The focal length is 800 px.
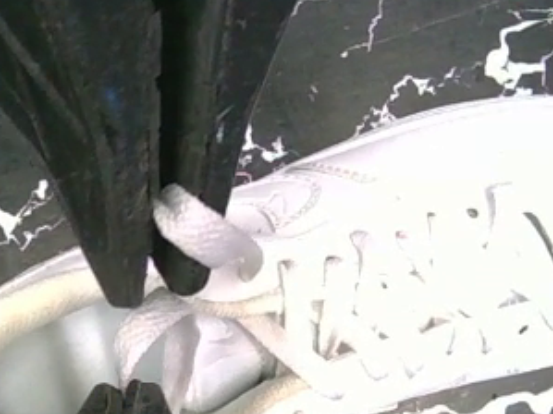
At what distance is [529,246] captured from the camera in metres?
0.255

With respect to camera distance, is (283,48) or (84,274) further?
(283,48)

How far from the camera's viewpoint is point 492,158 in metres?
0.272

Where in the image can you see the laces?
[213, 237]

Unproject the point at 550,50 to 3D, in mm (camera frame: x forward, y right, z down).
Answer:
(332, 103, -58)

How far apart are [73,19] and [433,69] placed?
0.810 ft

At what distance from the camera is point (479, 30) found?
0.333 metres

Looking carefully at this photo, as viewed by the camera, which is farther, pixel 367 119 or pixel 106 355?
pixel 367 119

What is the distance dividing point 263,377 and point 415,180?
0.274ft

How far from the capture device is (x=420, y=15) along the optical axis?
0.333m

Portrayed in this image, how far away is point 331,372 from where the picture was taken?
0.215 m

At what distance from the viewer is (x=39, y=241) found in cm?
32.4

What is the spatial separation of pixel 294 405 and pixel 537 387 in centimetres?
14.4

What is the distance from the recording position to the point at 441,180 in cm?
26.5

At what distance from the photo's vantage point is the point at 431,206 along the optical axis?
256 mm

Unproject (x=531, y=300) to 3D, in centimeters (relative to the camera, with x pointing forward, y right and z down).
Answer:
(24.5, 7.3, 2.8)

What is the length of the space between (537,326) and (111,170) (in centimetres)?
16.9

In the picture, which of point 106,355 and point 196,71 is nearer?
point 196,71
